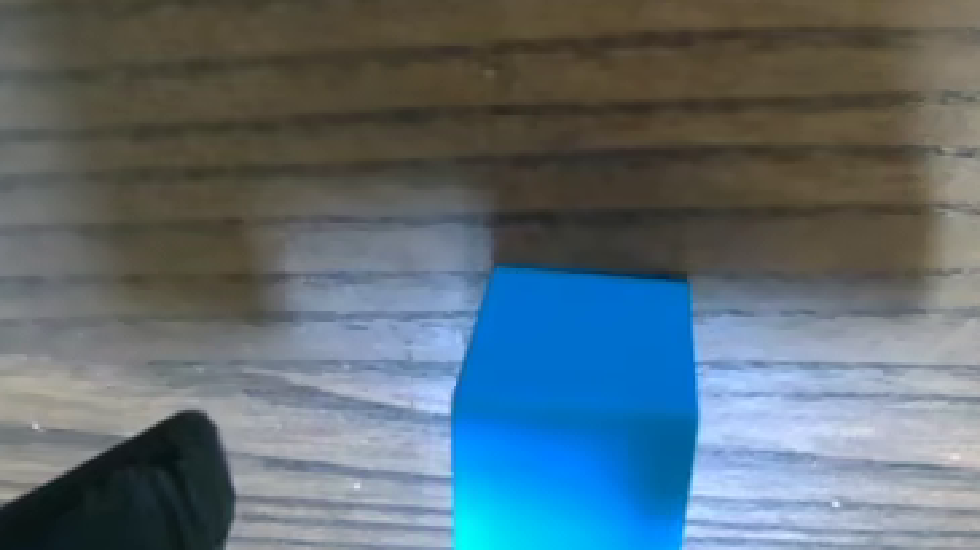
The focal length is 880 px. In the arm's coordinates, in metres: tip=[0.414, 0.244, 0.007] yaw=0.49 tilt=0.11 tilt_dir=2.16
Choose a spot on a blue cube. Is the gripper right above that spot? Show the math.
Blue cube: at (573, 425)
Where the gripper would land: (627, 461)
Offset right in the picture: about -0.006 m
Offset up in the picture: about 0.008 m
Picture right, in the arm's axes = (cos(yaw), sin(yaw)) = (cos(0.49), sin(0.49)) = (0.882, 0.471)
Picture up, in the arm's axes = (-sin(yaw), cos(yaw)) = (-0.471, 0.882)
Move = offset right * picture right + offset up * picture up = -0.006 * (0.882, 0.471) + 0.008 * (-0.471, 0.882) = (-0.009, 0.004) m
Target = tip + move = (0.414, 0.244) + (-0.009, 0.004) = (0.405, 0.248) m
Length of the move = sqrt((-0.009)^2 + 0.004^2) = 0.010 m
Lined up (within 0.02 m)? 0.010 < 0.02, so yes
